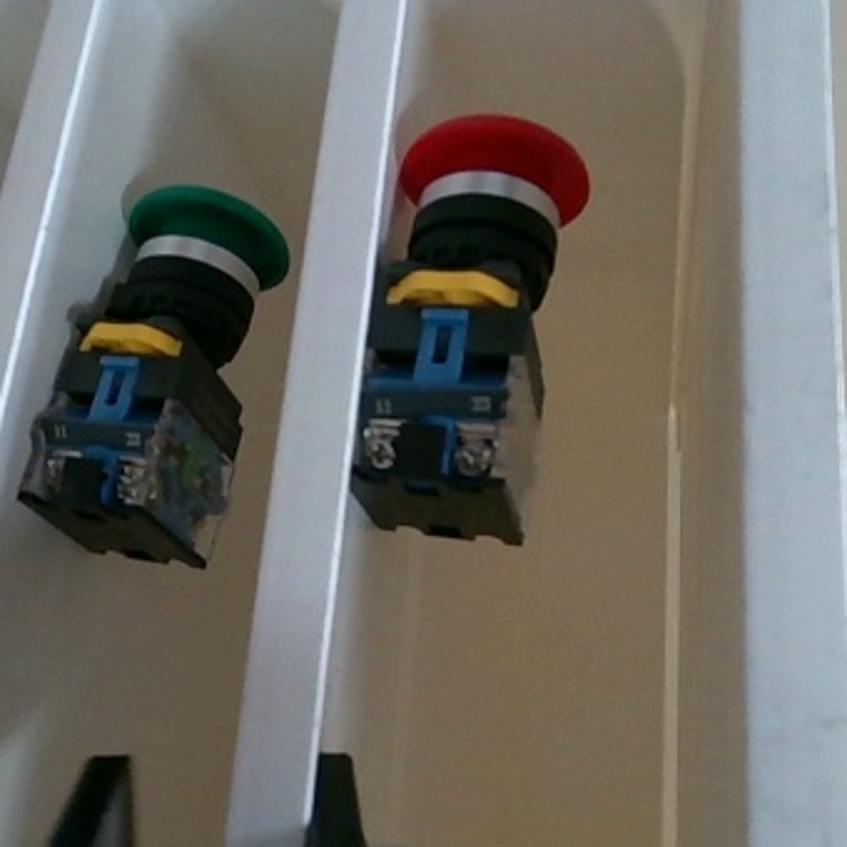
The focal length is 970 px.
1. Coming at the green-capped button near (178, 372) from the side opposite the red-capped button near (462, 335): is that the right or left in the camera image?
left
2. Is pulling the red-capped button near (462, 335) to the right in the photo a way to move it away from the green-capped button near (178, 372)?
yes
